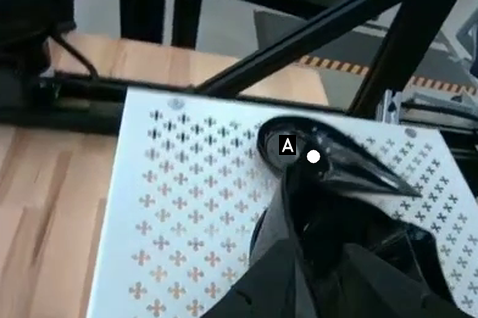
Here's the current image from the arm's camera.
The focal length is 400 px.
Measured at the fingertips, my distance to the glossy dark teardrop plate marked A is 11.9 cm.
